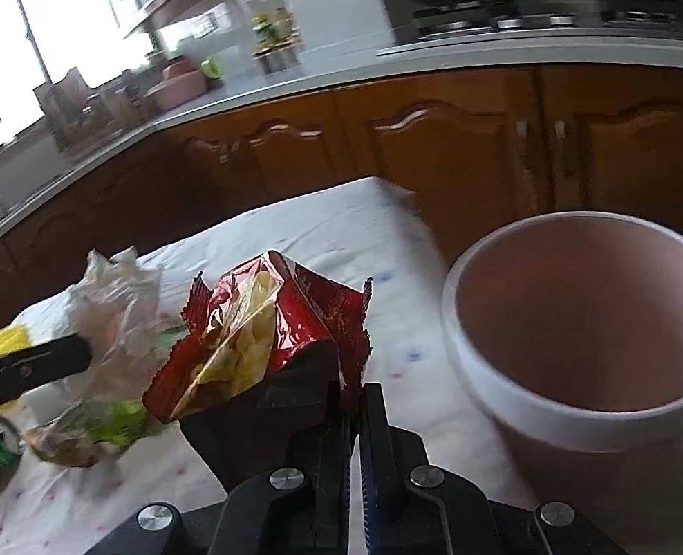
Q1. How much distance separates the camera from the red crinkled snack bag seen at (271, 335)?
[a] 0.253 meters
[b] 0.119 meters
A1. b

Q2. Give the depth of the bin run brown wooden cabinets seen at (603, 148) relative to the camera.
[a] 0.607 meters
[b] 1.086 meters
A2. a

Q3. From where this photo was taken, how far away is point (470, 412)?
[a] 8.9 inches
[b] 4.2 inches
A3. a

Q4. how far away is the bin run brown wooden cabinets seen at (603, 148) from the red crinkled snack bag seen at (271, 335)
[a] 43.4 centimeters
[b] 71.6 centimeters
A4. b

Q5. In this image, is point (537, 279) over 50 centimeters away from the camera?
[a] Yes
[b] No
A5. b

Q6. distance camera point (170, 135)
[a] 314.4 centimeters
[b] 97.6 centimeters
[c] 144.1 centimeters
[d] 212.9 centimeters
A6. c

